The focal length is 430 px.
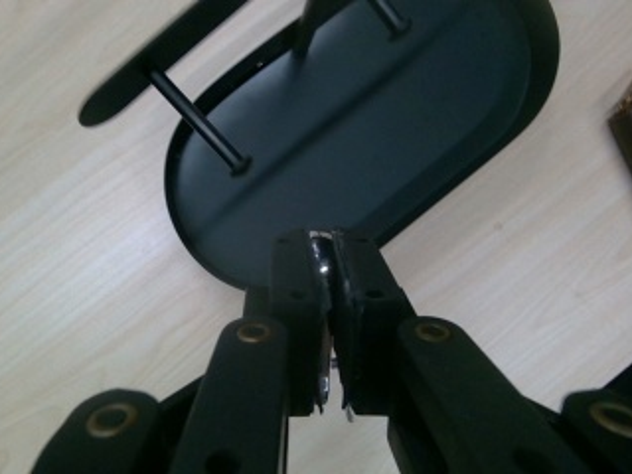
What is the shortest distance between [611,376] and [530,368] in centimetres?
6.6

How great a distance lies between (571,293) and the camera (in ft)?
1.128

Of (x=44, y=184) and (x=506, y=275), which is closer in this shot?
(x=44, y=184)

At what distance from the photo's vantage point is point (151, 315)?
0.975ft

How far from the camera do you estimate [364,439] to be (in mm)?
324

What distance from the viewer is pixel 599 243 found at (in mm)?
346

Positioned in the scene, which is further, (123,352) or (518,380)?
(518,380)

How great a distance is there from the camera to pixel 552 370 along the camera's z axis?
1.127ft

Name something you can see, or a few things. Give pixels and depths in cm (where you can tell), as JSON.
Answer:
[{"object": "black oval tray", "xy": [186, 204], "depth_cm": 29.7}, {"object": "shiny clasp", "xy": [318, 259]}]

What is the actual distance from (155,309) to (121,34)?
0.639 feet

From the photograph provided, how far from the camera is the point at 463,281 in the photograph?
1.084 ft

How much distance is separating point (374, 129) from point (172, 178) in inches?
5.84

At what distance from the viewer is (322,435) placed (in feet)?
1.047

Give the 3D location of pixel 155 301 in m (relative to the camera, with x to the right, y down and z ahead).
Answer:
(-0.115, 0.046, 0.297)

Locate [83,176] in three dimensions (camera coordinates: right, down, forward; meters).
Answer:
(-0.164, -0.043, 0.288)

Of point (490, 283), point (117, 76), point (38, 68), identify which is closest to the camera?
point (117, 76)

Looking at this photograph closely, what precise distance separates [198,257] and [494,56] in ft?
0.851

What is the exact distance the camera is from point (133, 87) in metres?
0.123
